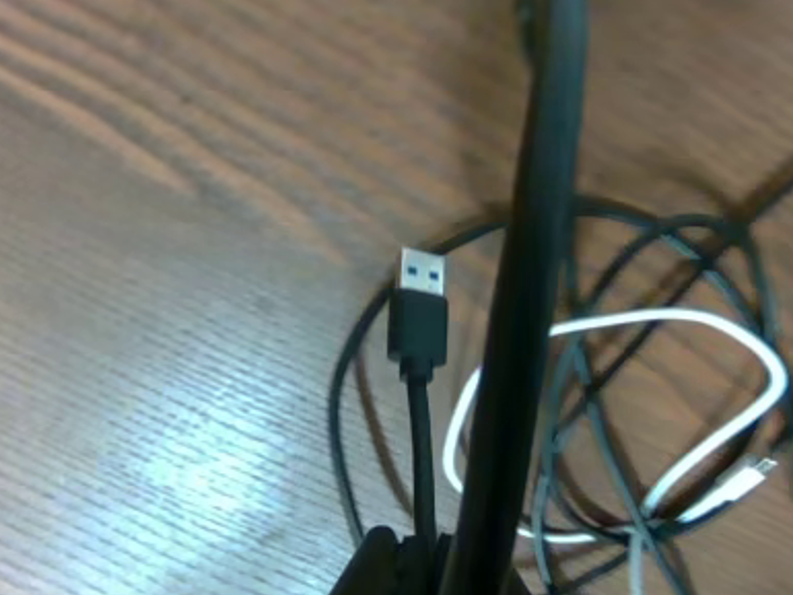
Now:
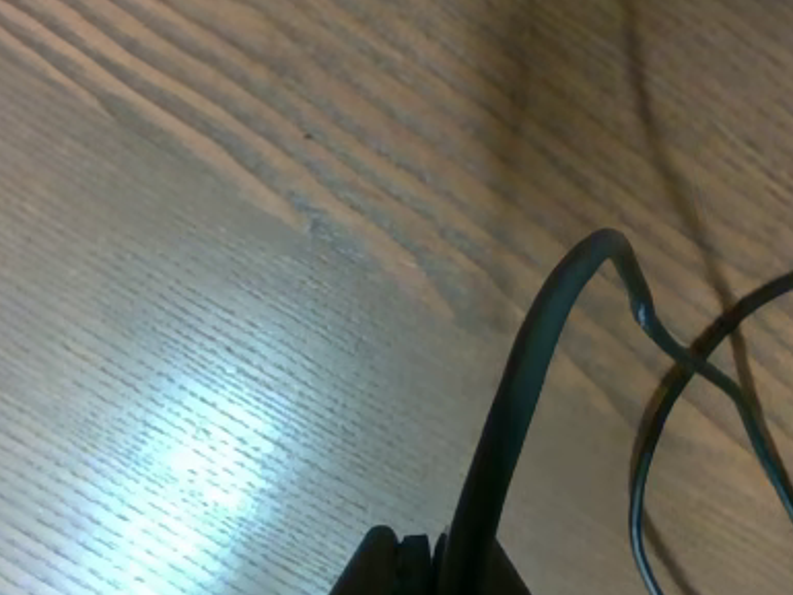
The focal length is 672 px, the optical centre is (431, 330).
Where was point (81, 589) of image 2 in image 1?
[16, 572]
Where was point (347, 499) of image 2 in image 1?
[266, 458]
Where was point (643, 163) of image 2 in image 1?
[520, 96]
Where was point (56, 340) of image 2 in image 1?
out of view
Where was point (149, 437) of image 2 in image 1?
[65, 413]
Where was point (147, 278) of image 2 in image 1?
[44, 256]
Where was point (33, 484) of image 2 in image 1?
out of view
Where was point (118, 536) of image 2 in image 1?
[45, 514]
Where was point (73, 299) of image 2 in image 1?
out of view
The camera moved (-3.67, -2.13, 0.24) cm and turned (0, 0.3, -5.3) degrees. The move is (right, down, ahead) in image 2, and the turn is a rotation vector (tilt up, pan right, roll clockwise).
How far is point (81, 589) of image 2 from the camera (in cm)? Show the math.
In image 1: (16, 572)
Lens distortion: small
Corrected for the turn = (16, 572) rotated by (0, -0.3, 5.3) degrees = (-10, 533)
Parallax in x = -10 - 81 = -91 px
Pixels from centre = -10 - 431 = -441 px
Depth = (focal length * move right - pixels from centre * move ahead) / parallax = (672 * (-3.67) - (-441) * 0.24) / (-91) = (-2466.24 - (-105.84)) / (-91) = -2360.4 / (-91) = 25.9 cm
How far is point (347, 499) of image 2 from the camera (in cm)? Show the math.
In image 1: (266, 458)
Lens distortion: small
Corrected for the turn = (266, 458) rotated by (0, -0.3, 5.3) degrees = (251, 442)
Parallax in x = 251 - 347 = -96 px
Pixels from centre = 251 - 431 = -180 px
Depth = (focal length * move right - pixels from centre * move ahead) / parallax = (672 * (-3.67) - (-180) * 0.24) / (-96) = (-2466.24 - (-43.2)) / (-96) = -2423.04 / (-96) = 25.2 cm
